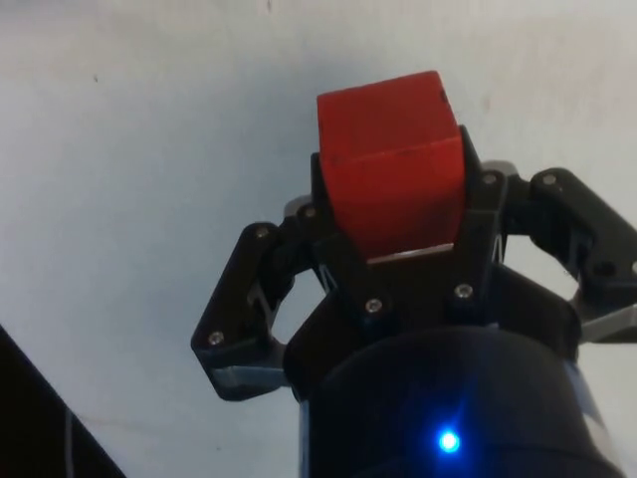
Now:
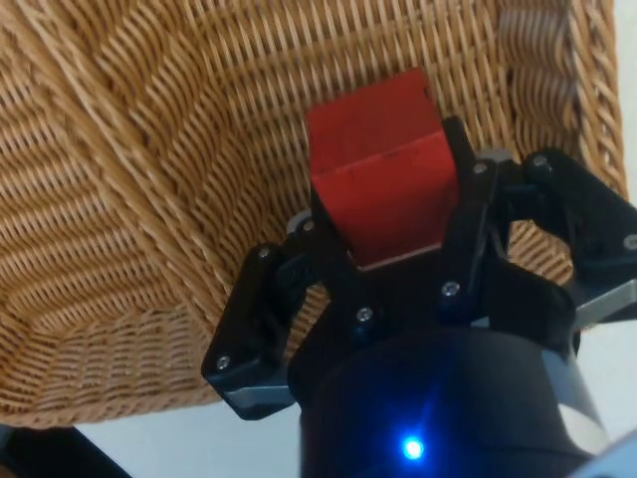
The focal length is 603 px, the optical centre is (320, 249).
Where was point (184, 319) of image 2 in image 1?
out of view
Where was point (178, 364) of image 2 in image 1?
out of view
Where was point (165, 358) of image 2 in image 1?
out of view
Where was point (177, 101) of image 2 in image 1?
out of view
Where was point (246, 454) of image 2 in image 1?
[91, 213]
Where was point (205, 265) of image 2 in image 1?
out of view
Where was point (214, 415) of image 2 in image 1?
[49, 138]
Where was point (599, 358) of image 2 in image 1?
[526, 59]
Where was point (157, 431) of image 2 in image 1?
out of view
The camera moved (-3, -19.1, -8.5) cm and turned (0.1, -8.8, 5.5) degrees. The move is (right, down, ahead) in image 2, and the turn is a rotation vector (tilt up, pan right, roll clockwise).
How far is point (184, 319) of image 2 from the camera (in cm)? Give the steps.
Match in image 1: out of view, so can't triangulate
Depth by eye ≈ 38.3 cm
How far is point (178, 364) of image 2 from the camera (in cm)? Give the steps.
Match in image 1: out of view, so can't triangulate
Depth by eye ≈ 37.0 cm
